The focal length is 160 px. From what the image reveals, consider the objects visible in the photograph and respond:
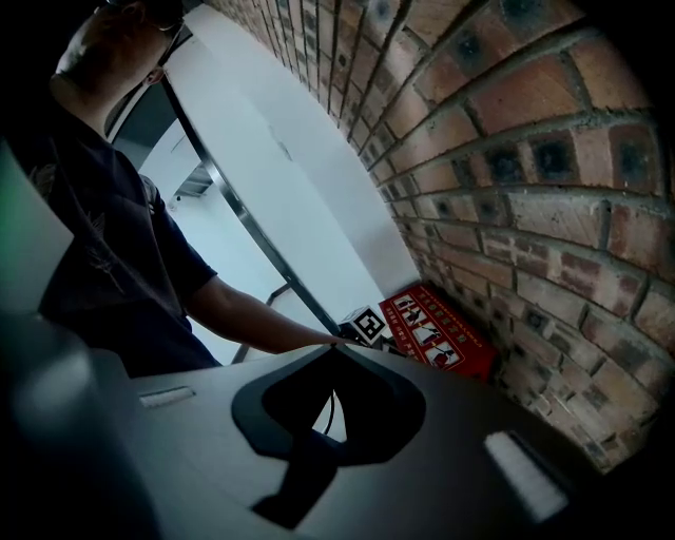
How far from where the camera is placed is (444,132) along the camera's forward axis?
15.8 centimetres

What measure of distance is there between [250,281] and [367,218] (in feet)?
12.624

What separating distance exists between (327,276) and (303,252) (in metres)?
0.173

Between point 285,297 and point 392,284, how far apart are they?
333.0 centimetres

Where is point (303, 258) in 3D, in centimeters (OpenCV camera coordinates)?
(-16.0, -3.7, 77.4)

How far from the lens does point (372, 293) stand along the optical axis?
0.857 metres

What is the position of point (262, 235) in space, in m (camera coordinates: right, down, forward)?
(-0.352, -0.147, 0.717)

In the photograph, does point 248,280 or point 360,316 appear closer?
point 360,316

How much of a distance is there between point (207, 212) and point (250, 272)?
198.0 centimetres

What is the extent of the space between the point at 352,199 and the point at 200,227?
3961 mm

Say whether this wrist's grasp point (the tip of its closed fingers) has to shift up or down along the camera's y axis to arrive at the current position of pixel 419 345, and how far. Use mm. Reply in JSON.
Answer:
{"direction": "down", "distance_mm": 163}

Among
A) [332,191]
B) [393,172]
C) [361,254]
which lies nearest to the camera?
[393,172]

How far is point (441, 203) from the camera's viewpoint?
0.266 meters

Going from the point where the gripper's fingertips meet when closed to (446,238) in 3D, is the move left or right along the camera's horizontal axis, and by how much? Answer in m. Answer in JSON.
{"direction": "right", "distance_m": 0.257}

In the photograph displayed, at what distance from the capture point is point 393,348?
304 mm

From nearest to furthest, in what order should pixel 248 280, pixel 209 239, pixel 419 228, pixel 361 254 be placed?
pixel 419 228, pixel 361 254, pixel 209 239, pixel 248 280

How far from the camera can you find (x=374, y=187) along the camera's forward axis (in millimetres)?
518

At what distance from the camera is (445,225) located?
0.294 meters

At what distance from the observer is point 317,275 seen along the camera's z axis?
807 mm

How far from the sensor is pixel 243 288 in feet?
10.697

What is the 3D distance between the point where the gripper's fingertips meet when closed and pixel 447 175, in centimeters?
29.4

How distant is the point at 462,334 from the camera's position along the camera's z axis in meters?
0.319

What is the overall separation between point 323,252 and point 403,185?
492 mm

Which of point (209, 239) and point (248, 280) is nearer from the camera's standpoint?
point (209, 239)

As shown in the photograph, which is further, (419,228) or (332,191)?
(332,191)

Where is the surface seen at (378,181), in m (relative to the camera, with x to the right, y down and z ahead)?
(0.135, -0.271, 0.471)

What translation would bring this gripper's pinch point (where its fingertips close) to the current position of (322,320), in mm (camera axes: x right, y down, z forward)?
(-72, 254, 779)
